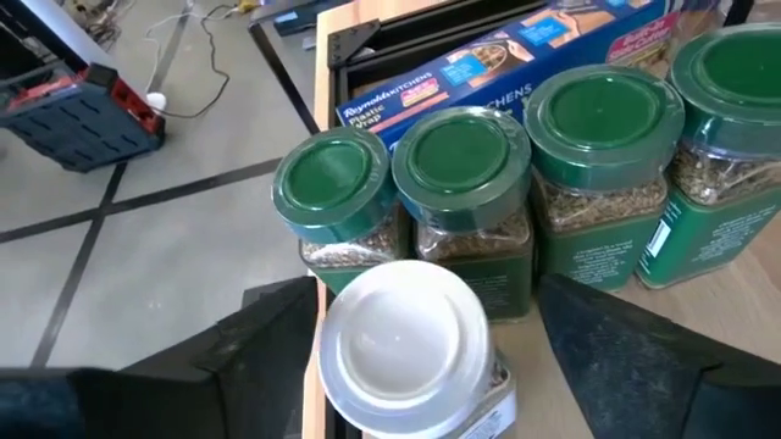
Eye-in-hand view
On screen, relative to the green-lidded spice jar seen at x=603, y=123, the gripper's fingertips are lower.
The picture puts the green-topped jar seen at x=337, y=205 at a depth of 129 millimetres.
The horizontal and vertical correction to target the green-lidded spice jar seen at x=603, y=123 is 52 millimetres right and 44 millimetres up.
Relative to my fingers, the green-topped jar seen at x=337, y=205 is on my left.
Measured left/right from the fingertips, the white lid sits 7 millimetres left.
